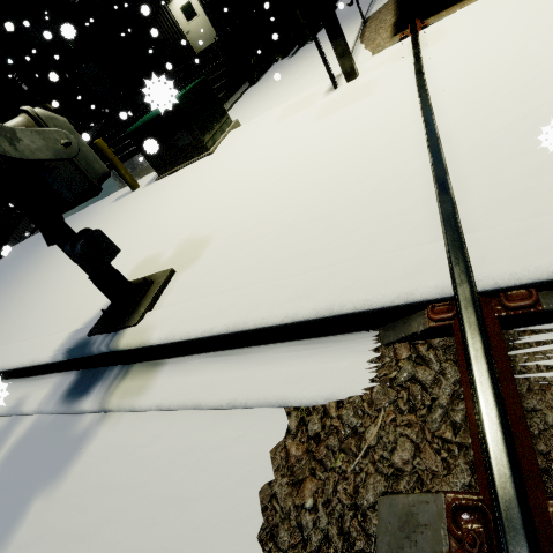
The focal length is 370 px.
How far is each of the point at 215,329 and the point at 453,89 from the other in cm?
296

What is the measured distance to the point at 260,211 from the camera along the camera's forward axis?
3493mm

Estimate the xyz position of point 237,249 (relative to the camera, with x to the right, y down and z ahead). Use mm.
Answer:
(-339, -231, 3154)

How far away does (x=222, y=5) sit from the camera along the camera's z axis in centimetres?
1074

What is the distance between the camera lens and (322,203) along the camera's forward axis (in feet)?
9.74

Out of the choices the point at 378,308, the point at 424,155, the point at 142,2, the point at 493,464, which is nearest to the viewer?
the point at 493,464

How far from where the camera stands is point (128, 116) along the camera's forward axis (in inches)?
565

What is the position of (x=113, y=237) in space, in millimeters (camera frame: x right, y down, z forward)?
(-2555, -621, 5726)

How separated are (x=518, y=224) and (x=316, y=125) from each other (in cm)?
333

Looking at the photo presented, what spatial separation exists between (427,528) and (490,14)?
17.5 feet

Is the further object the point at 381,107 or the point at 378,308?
the point at 381,107

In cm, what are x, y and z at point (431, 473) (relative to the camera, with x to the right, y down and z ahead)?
(57, 72, 139)

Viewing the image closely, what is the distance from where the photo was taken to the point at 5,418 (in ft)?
12.1

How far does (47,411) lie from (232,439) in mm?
2135

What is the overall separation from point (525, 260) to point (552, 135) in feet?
2.80

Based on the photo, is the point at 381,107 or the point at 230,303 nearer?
the point at 230,303

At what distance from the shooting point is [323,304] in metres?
2.04

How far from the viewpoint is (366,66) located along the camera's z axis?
5.45m

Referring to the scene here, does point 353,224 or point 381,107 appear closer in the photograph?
point 353,224

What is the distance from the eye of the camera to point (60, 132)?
2.71m

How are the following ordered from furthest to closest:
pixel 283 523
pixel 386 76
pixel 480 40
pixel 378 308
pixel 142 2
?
pixel 142 2
pixel 386 76
pixel 480 40
pixel 378 308
pixel 283 523

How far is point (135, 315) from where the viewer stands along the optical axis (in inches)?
121

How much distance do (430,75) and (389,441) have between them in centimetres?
378
